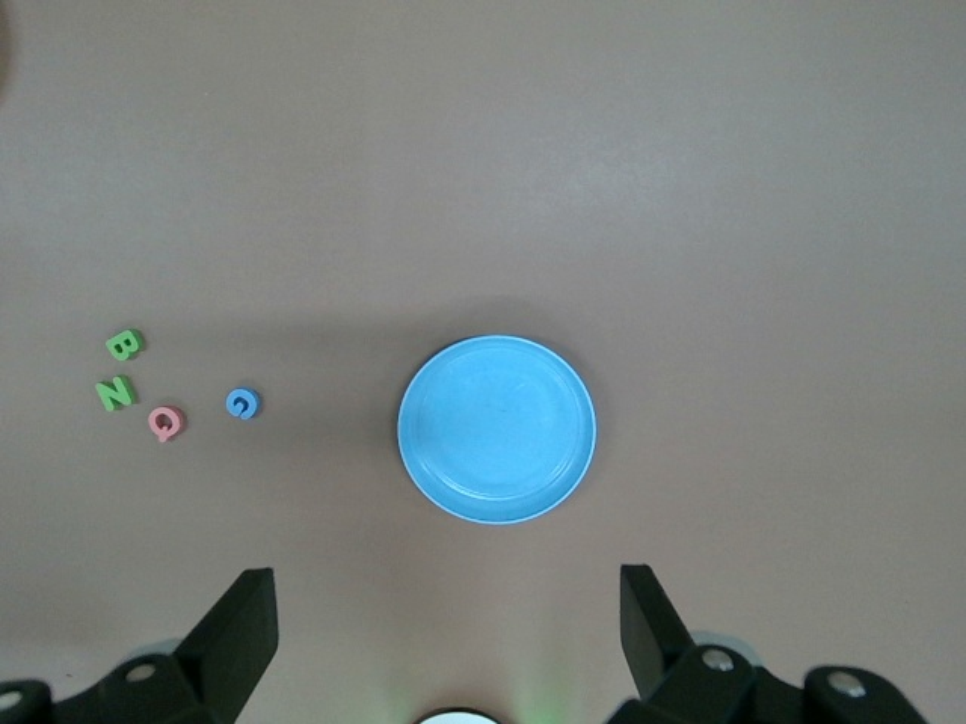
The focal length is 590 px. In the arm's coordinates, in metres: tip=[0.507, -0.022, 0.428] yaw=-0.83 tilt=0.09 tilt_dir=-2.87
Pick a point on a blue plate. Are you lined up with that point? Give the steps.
Blue plate: at (495, 427)
Going straight down, the gripper lands at: (487, 343)
Error right in the picture: about 0.007 m
Error up in the picture: about -0.092 m
Picture right, in the arm's axes = (cos(yaw), sin(yaw)) = (cos(-0.83), sin(-0.83)) = (0.675, -0.738)
Picture up, in the arm's axes = (-sin(yaw), cos(yaw)) = (0.738, 0.675)
Move = error right * picture right + error up * picture up = 0.007 * (0.675, -0.738) + (-0.092) * (0.738, 0.675) = (-0.063, -0.067) m
Target = tip + move = (0.507, -0.022) + (-0.063, -0.067) = (0.444, -0.089) m
Length of the move = sqrt((-0.063)^2 + (-0.067)^2) = 0.092 m
Lined up (within 0.02 m)? 0.092 >= 0.02, so no
